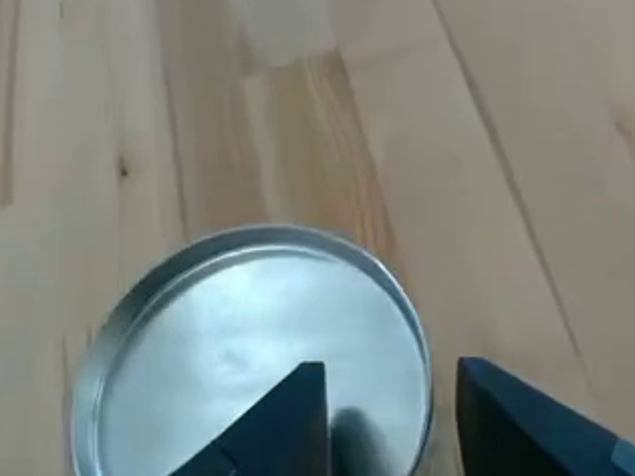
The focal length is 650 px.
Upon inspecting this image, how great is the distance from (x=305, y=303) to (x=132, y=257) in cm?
14.3

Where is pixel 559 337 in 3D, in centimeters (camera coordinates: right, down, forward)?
(7.7, 3.2, 20.6)

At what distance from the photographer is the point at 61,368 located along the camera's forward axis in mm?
243

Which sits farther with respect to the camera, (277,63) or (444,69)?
(277,63)

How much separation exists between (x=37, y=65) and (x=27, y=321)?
5.46 inches

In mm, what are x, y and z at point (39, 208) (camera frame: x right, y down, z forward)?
(-120, -12, 283)

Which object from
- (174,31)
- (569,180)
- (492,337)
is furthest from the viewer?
(174,31)

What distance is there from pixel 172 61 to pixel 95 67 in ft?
0.13

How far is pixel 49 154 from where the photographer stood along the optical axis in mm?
297

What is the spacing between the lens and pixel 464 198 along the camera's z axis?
9.34 inches

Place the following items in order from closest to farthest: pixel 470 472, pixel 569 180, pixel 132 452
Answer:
pixel 470 472, pixel 132 452, pixel 569 180

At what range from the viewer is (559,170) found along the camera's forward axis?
0.23 metres

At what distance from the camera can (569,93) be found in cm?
24.8

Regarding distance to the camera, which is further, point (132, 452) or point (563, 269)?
point (563, 269)

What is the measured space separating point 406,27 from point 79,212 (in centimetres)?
15.9

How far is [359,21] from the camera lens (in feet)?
0.95

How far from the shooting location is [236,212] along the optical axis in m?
0.26

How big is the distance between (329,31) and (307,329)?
19.3cm

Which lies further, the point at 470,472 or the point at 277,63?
the point at 277,63

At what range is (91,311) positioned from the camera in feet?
0.83

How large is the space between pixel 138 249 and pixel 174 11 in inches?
5.09

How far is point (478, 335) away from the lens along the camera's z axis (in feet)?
0.70

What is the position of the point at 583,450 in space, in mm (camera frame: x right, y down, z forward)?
(29, 23, 70)
